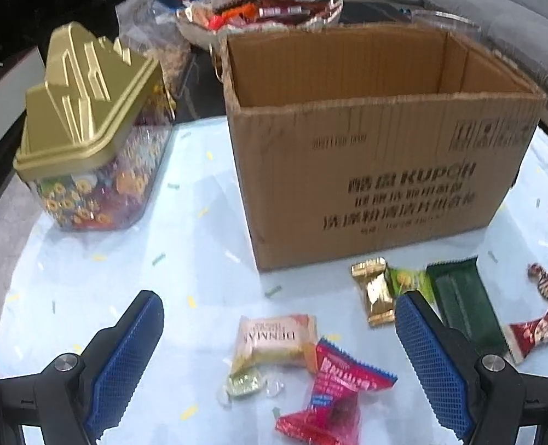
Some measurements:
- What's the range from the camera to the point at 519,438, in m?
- About 0.159 metres from the camera.
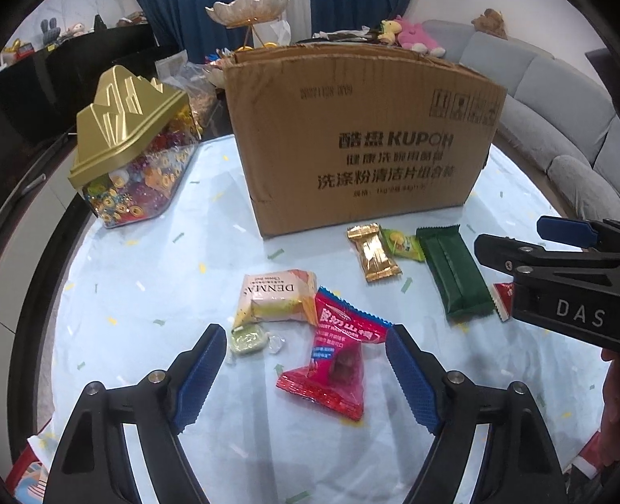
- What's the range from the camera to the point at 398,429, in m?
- About 0.122 metres from the camera.
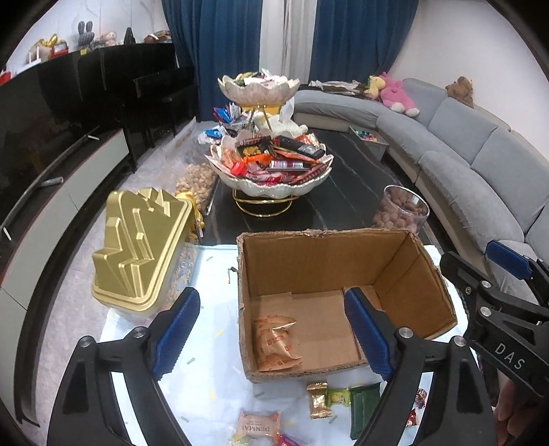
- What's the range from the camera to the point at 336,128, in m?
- About 1.609 metres from the camera.
